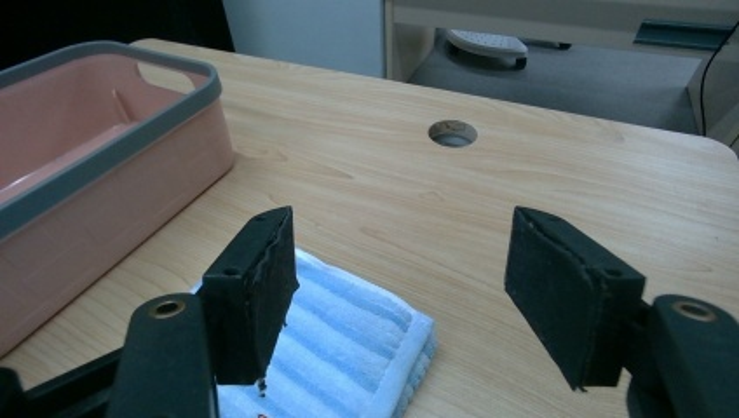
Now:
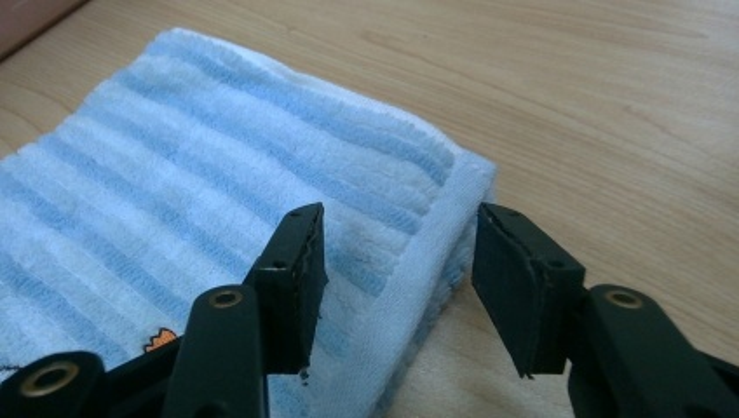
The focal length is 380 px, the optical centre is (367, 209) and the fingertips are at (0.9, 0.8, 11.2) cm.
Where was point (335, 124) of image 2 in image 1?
[349, 295]
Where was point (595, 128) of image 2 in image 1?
[496, 289]
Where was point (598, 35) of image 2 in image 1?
[500, 229]
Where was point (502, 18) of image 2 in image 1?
[444, 217]
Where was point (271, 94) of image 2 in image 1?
[312, 276]
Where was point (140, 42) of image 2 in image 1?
[224, 233]
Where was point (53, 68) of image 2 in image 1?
[170, 250]
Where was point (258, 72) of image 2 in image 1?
[305, 263]
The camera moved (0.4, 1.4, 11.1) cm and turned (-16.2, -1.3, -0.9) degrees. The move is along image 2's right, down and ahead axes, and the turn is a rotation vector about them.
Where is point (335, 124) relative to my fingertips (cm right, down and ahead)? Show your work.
In image 1: (349, 295)
Lens distortion: small
Corrected for the turn = (349, 295) rotated by (16.2, 1.3, 0.9) degrees = (358, 186)
Shift in y = 186 - 124 = 62 px
Pixels from centre = 186 - 209 = -23 px
Depth = (focal length * move down - pixels from centre * move ahead) / shift = (380 * 1.4 - (-23) * 11.1) / 62 = (532 - (-255.3)) / 62 = 787.3 / 62 = 12.7 cm
Right of the camera = (x - centre x) * depth / focal length = (335 - 367) * 12.7 / 380 = -1.1 cm
Down from the camera = (y - centre y) * depth / focal length = (124 - 209) * 12.7 / 380 = -2.8 cm
Offset = (right, down, depth) - fingertips = (-1.1, -2.8, 12.7) - (0.9, 0.8, 11.2) = (-2.0, -3.6, 1.5) cm
Between the fingers? no
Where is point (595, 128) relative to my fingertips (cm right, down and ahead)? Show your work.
In image 1: (496, 289)
Lens distortion: small
Corrected for the turn = (496, 289) rotated by (16.2, 1.3, 0.9) degrees = (503, 183)
Shift in x = 503 - 595 = -92 px
Pixels from centre = 503 - 367 = 136 px
Depth = (focal length * move right - pixels from centre * move ahead) / shift = (380 * 0.4 - 136 * 11.1) / (-92) = (152 - 1509.6) / (-92) = -1357.6 / (-92) = 14.8 cm
Right of the camera = (x - centre x) * depth / focal length = (595 - 367) * 14.8 / 380 = 8.9 cm
Down from the camera = (y - centre y) * depth / focal length = (128 - 209) * 14.8 / 380 = -3.2 cm
Offset = (right, down, depth) - fingertips = (8.9, -3.2, 14.8) - (0.9, 0.8, 11.2) = (8.0, -4.0, 3.6) cm
Between the fingers? no
